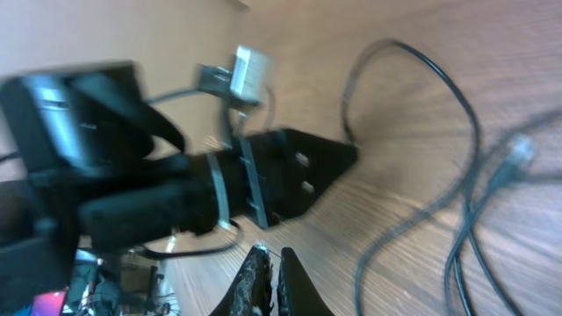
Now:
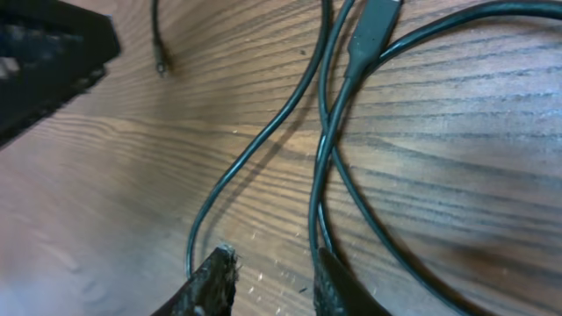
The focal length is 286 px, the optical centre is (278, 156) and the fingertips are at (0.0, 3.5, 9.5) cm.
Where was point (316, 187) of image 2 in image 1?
[455, 249]
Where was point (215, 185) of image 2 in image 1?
[384, 231]
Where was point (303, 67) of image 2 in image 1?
[454, 172]
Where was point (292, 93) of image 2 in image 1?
[445, 189]
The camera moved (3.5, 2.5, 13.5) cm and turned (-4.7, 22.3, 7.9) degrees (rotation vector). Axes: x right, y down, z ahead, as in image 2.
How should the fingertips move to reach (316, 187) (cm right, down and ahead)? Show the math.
Match in image 1: (455, 249)
Lens distortion: small, but the point shifts too little to triangulate reliably
Depth: about 13.9 cm
Right of the camera = (x - centre x) * depth / focal length = (316 - 278) * 13.9 / 286 = 1.8 cm
Down from the camera = (y - centre y) * depth / focal length = (187 - 156) * 13.9 / 286 = 1.5 cm
From the fingertips = (right, down, depth) - fingertips = (1.8, 1.5, 13.9) - (0.0, 3.5, 9.5) = (1.8, -2.0, 4.4) cm
If I closed now, would that point be between the fingertips? no
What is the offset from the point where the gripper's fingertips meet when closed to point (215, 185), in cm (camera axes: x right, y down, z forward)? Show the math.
Match in image 1: (384, 231)
Lens distortion: small
With the camera's turn undone = (384, 231) rotated by (4.7, -22.3, -7.9) degrees = (275, 196)
Disparity in x = 275 - 215 = 60 px
Pixels from centre = 275 - 278 = -3 px
Depth = (focal length * move right - pixels from centre * move ahead) / disparity = (286 * 3.5 - (-3) * 13.5) / 60 = (1001 - (-40.5)) / 60 = 1041.5 / 60 = 17.4 cm
Right of the camera = (x - centre x) * depth / focal length = (215 - 278) * 17.4 / 286 = -3.8 cm
Down from the camera = (y - centre y) * depth / focal length = (185 - 156) * 17.4 / 286 = 1.8 cm
From the fingertips = (right, down, depth) - fingertips = (-3.8, 1.8, 17.4) - (0.0, 3.5, 9.5) = (-3.8, -1.7, 7.9) cm
If I closed now, would that point be between the fingertips? no
